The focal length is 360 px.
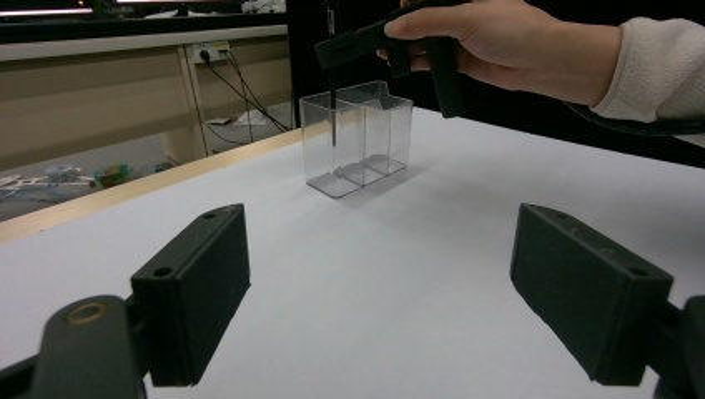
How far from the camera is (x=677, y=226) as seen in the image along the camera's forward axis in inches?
13.93

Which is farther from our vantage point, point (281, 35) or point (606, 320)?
point (281, 35)

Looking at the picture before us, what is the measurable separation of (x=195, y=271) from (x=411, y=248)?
27.2 centimetres

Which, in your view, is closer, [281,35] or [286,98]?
[281,35]

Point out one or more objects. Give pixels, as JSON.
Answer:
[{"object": "clear plastic box", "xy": [361, 137]}]

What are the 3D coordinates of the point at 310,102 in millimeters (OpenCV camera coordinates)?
(-47, -106, 395)

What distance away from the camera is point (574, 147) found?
1.740 ft

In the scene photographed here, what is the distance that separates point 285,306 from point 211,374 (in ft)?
0.216

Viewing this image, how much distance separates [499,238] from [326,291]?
172 millimetres

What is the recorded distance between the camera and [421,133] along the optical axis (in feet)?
1.903

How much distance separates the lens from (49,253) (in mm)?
321

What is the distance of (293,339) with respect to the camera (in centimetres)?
24.2

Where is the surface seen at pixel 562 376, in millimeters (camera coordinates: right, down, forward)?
(128, 108, 218)

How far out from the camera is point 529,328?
0.250 meters

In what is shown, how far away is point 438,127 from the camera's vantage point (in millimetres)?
605

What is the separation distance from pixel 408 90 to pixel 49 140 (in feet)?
4.359

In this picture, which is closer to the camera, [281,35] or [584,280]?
[584,280]

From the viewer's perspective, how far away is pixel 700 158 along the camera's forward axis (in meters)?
0.618
